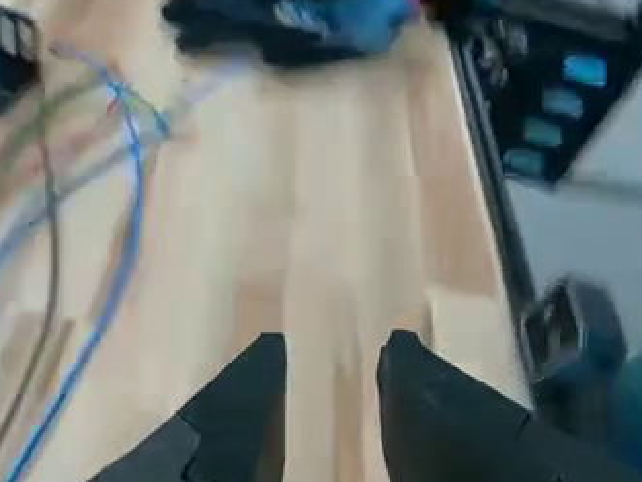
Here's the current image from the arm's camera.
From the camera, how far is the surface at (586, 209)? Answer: It's about 191.6 centimetres away.
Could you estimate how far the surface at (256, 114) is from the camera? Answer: Depth: 46.7 centimetres.
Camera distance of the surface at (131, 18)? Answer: It's 50.7 centimetres away.
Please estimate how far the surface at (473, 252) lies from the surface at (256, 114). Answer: roughly 18.4 centimetres
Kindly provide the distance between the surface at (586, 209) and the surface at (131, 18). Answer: Close to 168.8 centimetres.
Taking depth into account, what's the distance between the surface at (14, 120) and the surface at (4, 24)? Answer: About 6.1 centimetres, straight-line.
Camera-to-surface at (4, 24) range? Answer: It's roughly 39.0 centimetres from the lens.
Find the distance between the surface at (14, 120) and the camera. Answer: It's about 39.2 centimetres away.
